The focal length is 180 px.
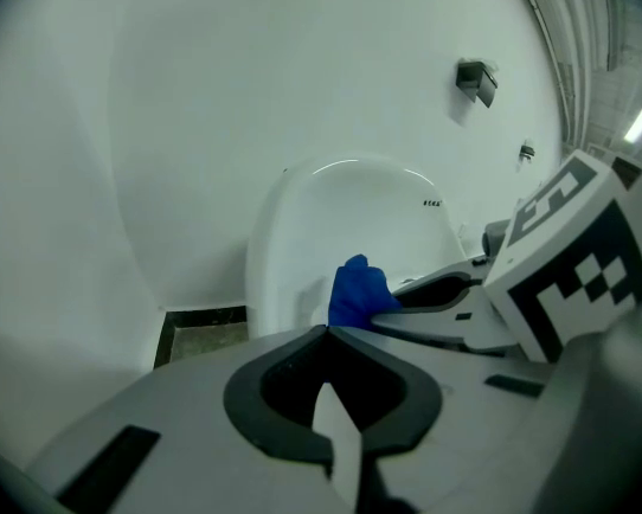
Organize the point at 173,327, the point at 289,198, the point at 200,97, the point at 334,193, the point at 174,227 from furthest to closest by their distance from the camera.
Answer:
1. the point at 173,327
2. the point at 174,227
3. the point at 200,97
4. the point at 334,193
5. the point at 289,198

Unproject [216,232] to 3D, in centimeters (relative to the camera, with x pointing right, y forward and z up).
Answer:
(-28.6, 44.5, 6.2)

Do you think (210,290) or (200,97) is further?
(210,290)

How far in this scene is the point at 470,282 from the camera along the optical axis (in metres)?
0.121

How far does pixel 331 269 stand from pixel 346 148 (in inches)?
15.20

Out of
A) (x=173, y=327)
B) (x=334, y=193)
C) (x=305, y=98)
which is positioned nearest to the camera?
(x=334, y=193)

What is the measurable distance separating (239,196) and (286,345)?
0.429m

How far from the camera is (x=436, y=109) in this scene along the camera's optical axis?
43.4 centimetres

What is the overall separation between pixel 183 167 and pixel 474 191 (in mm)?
1249

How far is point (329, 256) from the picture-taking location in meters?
0.217

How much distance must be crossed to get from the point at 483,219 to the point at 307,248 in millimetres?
1402

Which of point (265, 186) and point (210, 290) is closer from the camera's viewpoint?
point (265, 186)

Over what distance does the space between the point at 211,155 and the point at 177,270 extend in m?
0.351

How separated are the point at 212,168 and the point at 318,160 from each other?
316 mm

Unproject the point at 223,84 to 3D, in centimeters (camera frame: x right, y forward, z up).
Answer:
(-21.5, 25.3, 36.3)

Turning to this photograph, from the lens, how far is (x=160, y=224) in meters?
0.371

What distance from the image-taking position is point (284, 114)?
33.7 centimetres

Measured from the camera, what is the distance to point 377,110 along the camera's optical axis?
39.4 centimetres

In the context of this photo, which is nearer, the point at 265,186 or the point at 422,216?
the point at 422,216

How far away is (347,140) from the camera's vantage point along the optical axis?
423mm

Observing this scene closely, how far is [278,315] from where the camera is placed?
16.5 centimetres

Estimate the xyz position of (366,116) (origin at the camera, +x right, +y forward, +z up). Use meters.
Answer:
(0.126, 0.397, 0.386)

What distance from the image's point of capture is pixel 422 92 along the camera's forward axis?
38.7 cm
